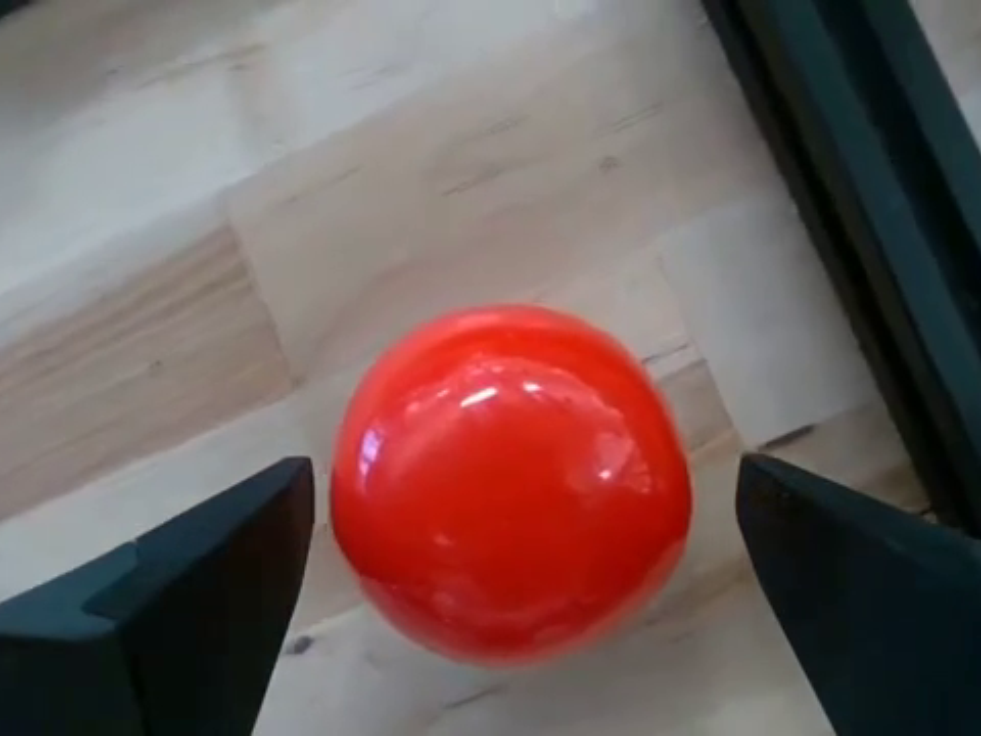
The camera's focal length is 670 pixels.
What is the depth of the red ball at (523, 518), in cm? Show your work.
True size ~ 5.2 cm
Edge pixels: (427, 326), (585, 642)
Size in the image = sqrt((585 - 427)**2 + (642 - 326)**2) = 353 px
Depth = focal length * true size / size in the image = 670 * 5.2 / 353 = 9.9 cm
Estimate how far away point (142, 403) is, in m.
0.137
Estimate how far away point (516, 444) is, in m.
0.091
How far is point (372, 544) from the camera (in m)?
0.094
